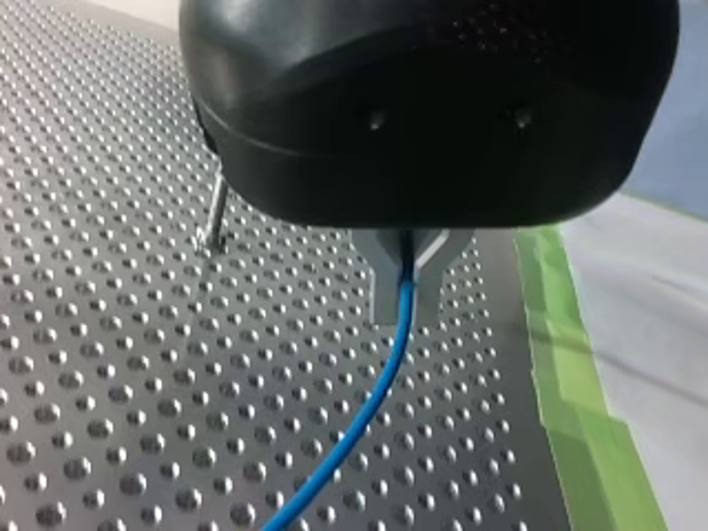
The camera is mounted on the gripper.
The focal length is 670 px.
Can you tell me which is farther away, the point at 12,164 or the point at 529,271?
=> point at 529,271
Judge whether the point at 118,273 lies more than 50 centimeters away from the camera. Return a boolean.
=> false
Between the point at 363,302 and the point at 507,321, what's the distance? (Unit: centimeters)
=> 9.6
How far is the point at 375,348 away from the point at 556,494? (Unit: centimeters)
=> 11.1
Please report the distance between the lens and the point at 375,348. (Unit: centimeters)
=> 34.8
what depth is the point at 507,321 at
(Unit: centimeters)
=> 41.3
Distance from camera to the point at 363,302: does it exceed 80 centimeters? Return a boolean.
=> false
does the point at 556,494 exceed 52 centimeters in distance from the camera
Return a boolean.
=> false
